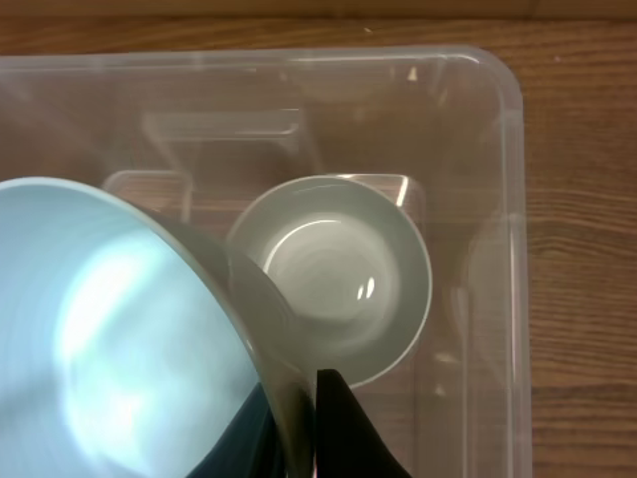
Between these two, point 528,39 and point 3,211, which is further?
point 528,39

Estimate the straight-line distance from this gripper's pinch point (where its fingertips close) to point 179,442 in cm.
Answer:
6.6

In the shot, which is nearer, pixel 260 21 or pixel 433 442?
pixel 433 442

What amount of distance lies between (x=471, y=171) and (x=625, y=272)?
0.543 ft

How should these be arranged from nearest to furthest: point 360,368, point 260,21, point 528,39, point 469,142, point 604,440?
1. point 469,142
2. point 360,368
3. point 604,440
4. point 528,39
5. point 260,21

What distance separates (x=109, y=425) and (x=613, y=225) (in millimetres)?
319

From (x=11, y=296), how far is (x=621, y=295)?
33.5 cm

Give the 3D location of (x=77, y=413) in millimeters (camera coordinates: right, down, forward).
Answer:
(-82, 59, 141)

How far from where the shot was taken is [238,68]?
0.190m

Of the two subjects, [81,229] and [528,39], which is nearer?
[81,229]

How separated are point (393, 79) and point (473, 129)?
0.045m

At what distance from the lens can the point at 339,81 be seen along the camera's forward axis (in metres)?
0.192

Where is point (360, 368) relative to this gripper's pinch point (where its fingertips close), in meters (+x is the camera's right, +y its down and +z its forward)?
(0.028, 0.037, 0.146)

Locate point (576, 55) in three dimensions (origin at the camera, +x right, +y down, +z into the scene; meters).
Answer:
(0.187, -0.133, 0.320)

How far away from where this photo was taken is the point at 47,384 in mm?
138

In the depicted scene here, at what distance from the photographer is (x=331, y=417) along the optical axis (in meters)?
0.070

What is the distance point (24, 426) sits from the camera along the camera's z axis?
131mm

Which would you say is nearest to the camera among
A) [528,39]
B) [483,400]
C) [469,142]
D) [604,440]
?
[483,400]

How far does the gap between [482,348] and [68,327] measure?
0.158 meters

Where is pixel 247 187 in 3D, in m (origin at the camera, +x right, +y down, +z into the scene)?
(-0.052, -0.037, 0.310)

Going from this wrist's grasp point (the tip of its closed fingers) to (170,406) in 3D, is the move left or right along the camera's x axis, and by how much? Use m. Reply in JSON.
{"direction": "left", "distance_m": 0.043}

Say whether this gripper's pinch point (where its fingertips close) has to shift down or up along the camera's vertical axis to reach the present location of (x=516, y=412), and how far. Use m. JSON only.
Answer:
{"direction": "down", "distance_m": 0.029}

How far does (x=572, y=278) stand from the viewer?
294 millimetres

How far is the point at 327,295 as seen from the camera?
0.276 metres

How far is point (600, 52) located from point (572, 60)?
0.020m

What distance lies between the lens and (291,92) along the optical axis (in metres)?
0.201

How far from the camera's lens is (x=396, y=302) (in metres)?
0.257
